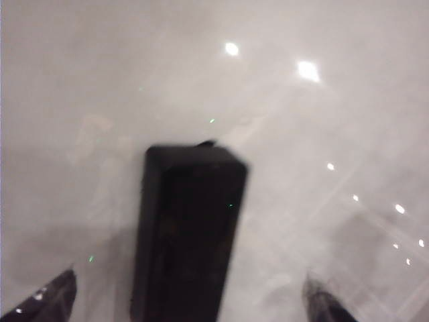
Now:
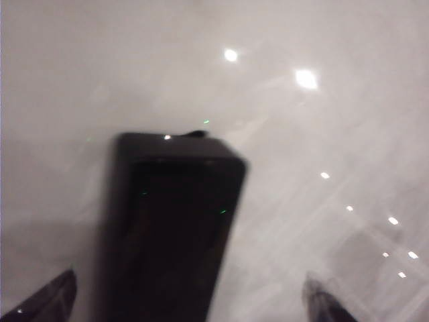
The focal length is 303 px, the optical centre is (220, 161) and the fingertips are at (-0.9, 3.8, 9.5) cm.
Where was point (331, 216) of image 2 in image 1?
[336, 206]
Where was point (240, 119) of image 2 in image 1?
[244, 116]
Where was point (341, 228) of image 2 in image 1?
[346, 217]
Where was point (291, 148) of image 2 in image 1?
[296, 142]
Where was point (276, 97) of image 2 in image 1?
[278, 96]
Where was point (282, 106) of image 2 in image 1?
[284, 104]
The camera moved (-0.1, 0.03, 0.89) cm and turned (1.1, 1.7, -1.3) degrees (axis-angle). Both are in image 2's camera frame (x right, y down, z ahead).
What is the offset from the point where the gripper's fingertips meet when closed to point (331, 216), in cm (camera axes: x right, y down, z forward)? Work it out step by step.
Same point in image 1: (336, 206)
Lens distortion: small
With the camera's turn undone = (336, 206) rotated by (-1.1, -1.7, 1.3) degrees = (325, 214)
Shift in x = 325 - 331 = -6 px, too small to triangulate
Estimated depth ≈ 20.4 cm
Right of the camera = (x - centre x) * depth / focal length = (331 - 220) * 20.4 / 303 = 7.5 cm
Down from the camera = (y - centre y) * depth / focal length = (216 - 161) * 20.4 / 303 = 3.7 cm
From the fingertips = (right, down, depth) - fingertips = (7.5, 3.7, 20.4) - (-0.9, 3.8, 9.5) = (8.4, -0.1, 10.9) cm
Between the fingers? no
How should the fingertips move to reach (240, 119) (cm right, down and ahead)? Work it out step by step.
Same point in image 1: (244, 116)
Lens distortion: small
With the camera's turn undone = (244, 116) rotated by (-1.1, -1.7, 1.3) degrees = (236, 122)
Shift in x = 236 - 240 = -4 px, too small to triangulate
Estimated depth ≈ 14.6 cm
Right of the camera = (x - centre x) * depth / focal length = (240 - 220) * 14.6 / 303 = 1.0 cm
Down from the camera = (y - centre y) * depth / focal length = (119 - 161) * 14.6 / 303 = -2.0 cm
From the fingertips = (right, down, depth) - fingertips = (1.0, -2.0, 14.6) - (-0.9, 3.8, 9.5) = (1.9, -5.8, 5.1) cm
Between the fingers? no
